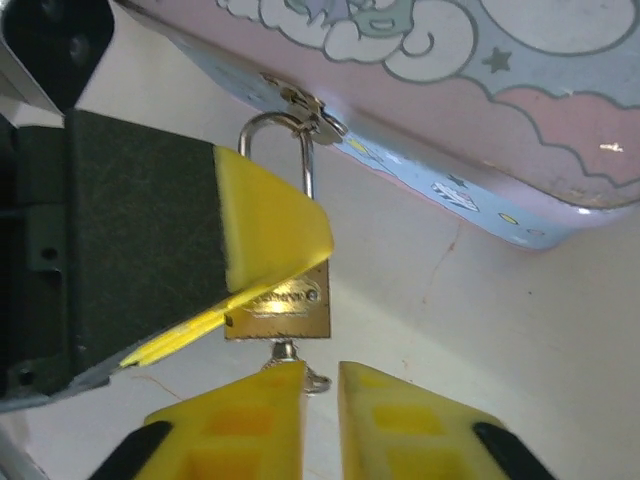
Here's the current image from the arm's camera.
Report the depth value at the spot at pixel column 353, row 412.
6.7 cm
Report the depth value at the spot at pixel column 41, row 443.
20.2 cm
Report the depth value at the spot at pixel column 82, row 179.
8.3 cm
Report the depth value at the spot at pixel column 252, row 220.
9.1 cm
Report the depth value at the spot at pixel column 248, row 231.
8.9 cm
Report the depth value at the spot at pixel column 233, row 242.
8.6 cm
